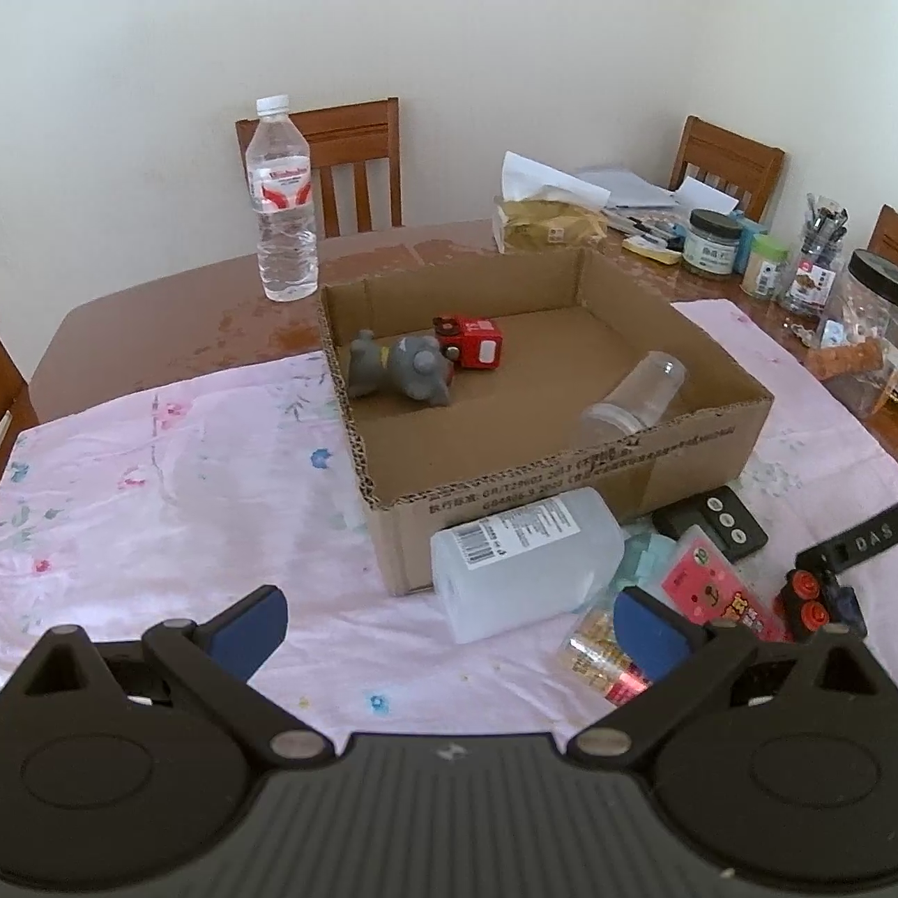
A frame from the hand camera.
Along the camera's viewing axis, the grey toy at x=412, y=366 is 344 mm out.
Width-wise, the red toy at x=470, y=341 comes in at 46 mm.
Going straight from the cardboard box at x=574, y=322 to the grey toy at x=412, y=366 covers 193 mm.
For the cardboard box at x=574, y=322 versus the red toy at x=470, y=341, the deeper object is the cardboard box.
